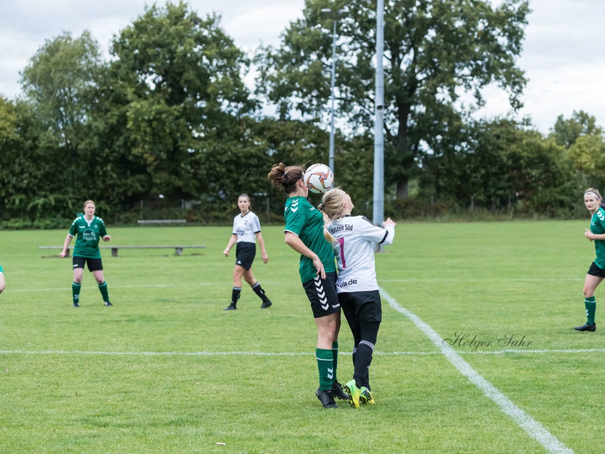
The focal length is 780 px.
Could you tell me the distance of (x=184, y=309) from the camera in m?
12.2

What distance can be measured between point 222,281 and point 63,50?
130 feet

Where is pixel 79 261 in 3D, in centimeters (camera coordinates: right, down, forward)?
(-362, 56, 1267)

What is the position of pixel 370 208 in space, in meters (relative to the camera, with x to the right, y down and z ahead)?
(4.68, -1.30, 53.39)

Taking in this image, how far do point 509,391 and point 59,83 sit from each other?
49.0 metres

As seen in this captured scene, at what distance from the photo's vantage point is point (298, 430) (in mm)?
5326

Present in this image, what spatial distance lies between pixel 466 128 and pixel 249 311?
4464 cm

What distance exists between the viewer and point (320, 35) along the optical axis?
52.7m

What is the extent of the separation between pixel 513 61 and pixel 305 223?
50.6 meters

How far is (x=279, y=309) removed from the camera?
1203 centimetres

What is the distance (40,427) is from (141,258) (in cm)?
1842

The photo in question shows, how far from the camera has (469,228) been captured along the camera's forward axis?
42.3 metres

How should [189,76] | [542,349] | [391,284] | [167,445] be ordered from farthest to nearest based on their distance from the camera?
[189,76], [391,284], [542,349], [167,445]

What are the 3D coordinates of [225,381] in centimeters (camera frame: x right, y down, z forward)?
(-69, 139, 699)

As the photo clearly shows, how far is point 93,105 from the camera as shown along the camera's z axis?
2074 inches

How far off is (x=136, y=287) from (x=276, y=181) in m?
10.0

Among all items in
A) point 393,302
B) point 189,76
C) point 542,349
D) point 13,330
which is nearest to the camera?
point 542,349

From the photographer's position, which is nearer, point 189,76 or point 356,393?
point 356,393

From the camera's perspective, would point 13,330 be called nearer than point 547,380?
No

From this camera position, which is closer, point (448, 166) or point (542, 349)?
point (542, 349)

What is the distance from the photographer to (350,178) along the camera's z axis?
52.2m

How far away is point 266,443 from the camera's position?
5021 millimetres

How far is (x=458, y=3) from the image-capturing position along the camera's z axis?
51.3 meters
